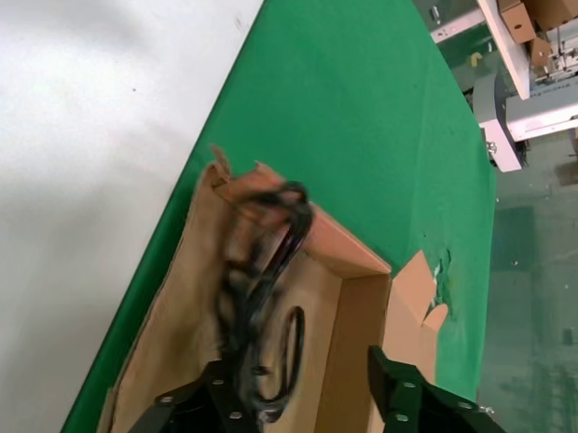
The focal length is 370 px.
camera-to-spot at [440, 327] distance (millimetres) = 506
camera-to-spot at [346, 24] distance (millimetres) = 434
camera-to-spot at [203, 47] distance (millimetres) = 281
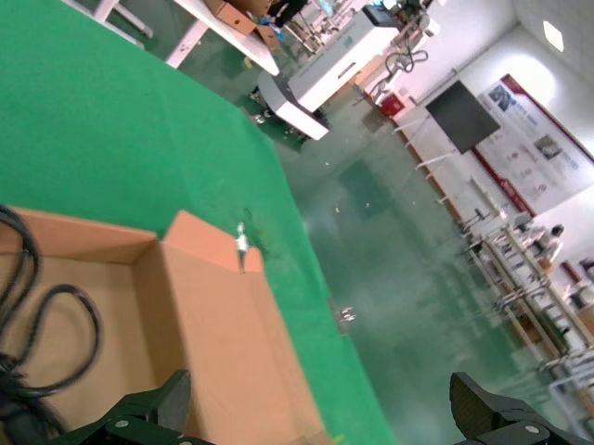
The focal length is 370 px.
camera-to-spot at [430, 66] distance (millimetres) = 6232
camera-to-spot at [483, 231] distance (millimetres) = 5757
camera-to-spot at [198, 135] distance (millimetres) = 672
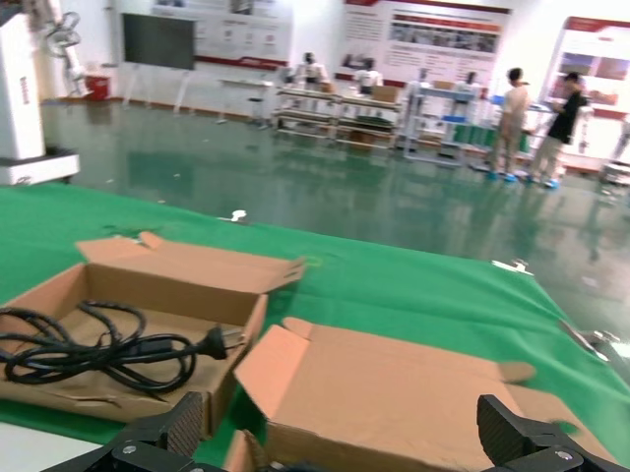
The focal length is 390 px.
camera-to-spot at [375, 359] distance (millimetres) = 449
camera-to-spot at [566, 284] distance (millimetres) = 2836
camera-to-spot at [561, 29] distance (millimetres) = 5567
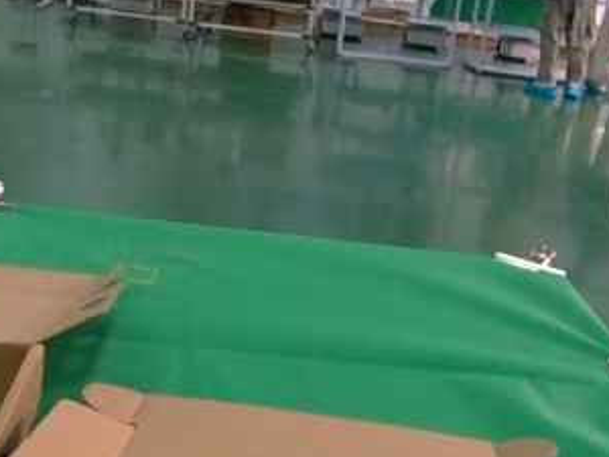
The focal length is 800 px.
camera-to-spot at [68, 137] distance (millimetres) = 3767
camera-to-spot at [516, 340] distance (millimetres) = 723
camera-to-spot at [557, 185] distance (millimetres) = 4153
